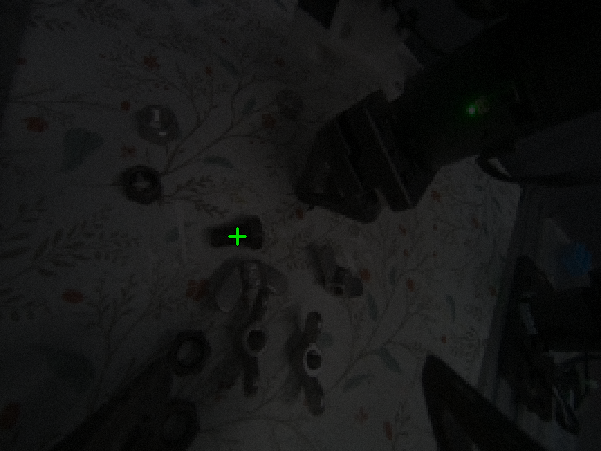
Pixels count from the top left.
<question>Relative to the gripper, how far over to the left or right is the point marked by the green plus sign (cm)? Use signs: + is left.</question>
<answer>3.8</answer>
